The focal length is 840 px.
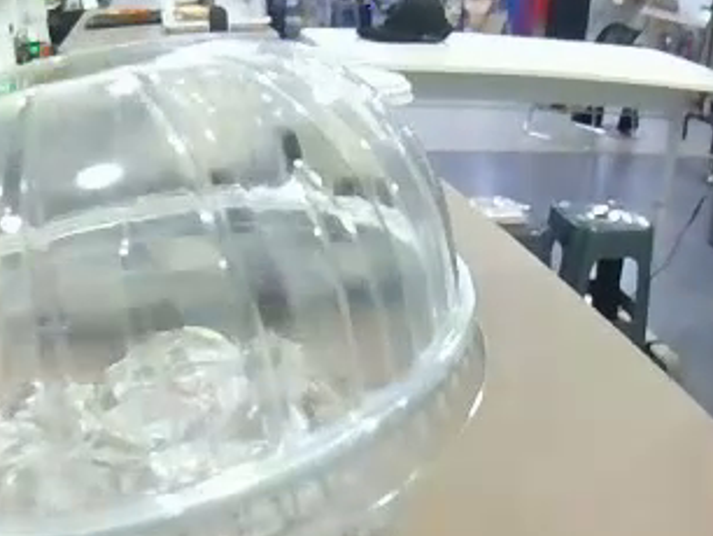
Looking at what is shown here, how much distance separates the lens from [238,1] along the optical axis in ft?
8.074

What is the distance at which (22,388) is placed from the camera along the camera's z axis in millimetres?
78

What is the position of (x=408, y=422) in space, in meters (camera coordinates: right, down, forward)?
(0.005, 0.016, 0.086)

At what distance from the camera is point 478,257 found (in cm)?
78.5

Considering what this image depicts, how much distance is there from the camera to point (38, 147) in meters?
0.084

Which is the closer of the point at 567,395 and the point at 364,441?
the point at 364,441

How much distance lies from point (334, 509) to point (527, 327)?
59.3cm

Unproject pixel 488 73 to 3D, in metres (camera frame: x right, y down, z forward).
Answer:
(0.315, -0.470, 1.978)

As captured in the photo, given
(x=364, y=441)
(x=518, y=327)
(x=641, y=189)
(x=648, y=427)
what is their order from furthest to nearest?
1. (x=641, y=189)
2. (x=518, y=327)
3. (x=648, y=427)
4. (x=364, y=441)

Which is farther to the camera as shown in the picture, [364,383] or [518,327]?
[518,327]

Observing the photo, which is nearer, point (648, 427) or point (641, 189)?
point (648, 427)

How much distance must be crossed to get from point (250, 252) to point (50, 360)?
0.075ft

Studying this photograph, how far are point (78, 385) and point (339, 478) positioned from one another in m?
0.027

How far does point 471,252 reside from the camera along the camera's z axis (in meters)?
0.792

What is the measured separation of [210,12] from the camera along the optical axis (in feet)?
7.711

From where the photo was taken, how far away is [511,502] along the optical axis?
1.490ft

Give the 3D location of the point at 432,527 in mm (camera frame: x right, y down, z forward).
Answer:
(41, 136, 432)

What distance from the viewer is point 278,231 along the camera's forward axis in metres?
0.087

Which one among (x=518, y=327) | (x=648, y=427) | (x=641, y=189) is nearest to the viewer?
(x=648, y=427)

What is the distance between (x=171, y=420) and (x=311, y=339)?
0.016 metres

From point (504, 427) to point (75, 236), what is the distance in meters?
0.470

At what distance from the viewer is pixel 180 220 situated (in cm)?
8.4

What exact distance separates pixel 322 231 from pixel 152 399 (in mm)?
25
